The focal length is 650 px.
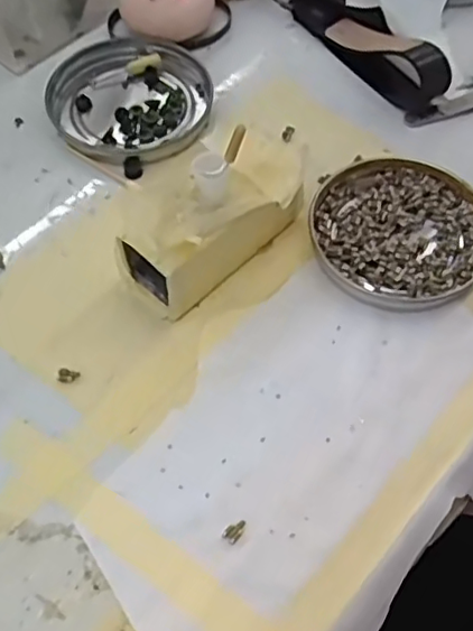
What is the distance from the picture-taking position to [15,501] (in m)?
0.236

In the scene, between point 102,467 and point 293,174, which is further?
point 293,174

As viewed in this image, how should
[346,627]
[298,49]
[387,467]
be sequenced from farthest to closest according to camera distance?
1. [298,49]
2. [387,467]
3. [346,627]

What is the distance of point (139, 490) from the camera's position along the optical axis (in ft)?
0.770

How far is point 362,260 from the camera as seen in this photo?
0.285 metres

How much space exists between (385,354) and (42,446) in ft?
0.456

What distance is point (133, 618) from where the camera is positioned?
0.691 ft

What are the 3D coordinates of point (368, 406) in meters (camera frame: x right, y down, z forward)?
(0.052, 0.036, 0.251)

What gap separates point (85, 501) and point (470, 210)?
0.207m

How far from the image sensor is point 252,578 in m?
0.215

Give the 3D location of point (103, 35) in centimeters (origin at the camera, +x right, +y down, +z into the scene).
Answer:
(-7.0, -14.7, 37.1)

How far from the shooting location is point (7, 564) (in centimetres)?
22.4

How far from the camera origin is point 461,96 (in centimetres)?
34.2

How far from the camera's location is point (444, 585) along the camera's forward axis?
1.381 ft

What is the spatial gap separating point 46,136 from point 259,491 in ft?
0.670

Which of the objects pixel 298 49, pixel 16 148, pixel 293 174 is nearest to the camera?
pixel 293 174

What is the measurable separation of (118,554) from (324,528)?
0.074m

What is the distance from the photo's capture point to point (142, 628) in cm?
20.8

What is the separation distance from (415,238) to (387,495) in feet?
0.391

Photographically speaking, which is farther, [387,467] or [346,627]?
[387,467]

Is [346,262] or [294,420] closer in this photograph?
[294,420]

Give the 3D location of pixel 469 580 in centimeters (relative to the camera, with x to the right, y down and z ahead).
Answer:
(15.9, 18.0, 42.0)

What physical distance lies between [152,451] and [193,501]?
25 millimetres
